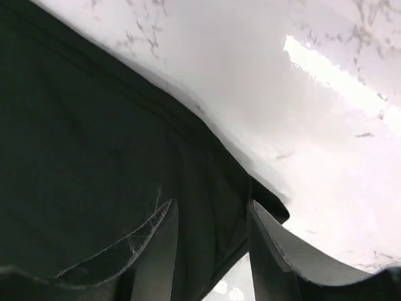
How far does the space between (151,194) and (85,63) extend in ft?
0.280

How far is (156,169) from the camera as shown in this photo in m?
0.200

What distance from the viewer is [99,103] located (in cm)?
19.0

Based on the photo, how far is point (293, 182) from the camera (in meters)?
0.191

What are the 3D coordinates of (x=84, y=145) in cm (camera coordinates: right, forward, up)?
(-7.0, 20.1, 0.3)

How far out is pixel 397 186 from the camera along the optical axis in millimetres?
182

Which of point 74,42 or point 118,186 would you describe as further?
point 118,186

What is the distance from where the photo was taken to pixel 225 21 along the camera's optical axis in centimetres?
16.5

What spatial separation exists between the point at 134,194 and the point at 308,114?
0.116 m

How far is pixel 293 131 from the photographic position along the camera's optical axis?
0.180 meters

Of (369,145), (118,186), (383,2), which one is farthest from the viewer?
(118,186)

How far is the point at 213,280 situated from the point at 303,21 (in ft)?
0.567

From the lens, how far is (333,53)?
6.41 inches

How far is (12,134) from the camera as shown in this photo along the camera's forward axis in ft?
0.670

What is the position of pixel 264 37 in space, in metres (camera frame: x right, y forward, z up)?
(0.033, 0.165, 0.057)

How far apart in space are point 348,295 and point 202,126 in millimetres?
150

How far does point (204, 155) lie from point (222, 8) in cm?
7.9

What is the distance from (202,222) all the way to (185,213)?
0.012 meters

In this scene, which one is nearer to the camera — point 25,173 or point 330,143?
point 330,143

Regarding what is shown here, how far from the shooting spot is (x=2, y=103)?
0.650 ft

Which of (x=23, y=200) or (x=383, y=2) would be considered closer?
(x=383, y=2)

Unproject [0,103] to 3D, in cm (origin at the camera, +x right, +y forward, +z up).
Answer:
(-11.9, 19.8, 2.8)

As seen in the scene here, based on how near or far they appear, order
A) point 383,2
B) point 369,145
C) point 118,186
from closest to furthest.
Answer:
1. point 383,2
2. point 369,145
3. point 118,186
